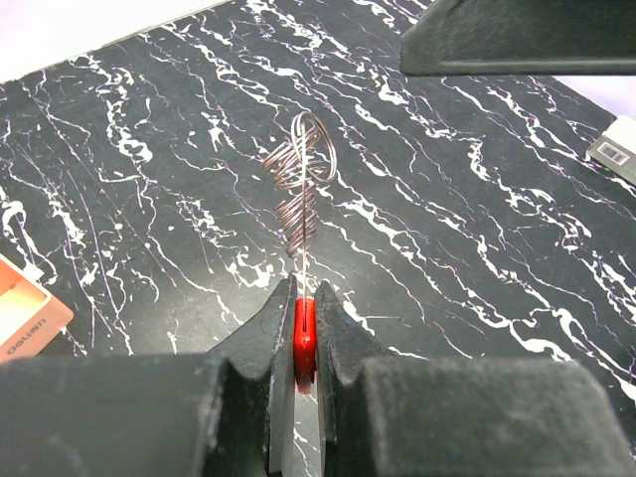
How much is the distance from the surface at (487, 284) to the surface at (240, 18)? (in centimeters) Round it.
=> Around 49 centimeters, point to point.
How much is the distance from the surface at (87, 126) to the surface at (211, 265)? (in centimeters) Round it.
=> Around 23 centimeters, point to point.
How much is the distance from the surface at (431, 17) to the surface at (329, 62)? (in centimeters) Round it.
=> Around 45 centimeters, point to point.
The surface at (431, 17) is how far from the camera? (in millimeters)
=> I'd say 118 millimeters.
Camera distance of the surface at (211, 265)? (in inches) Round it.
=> Its depth is about 14 inches.
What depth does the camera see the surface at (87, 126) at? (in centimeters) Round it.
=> It's roughly 43 centimeters from the lens.
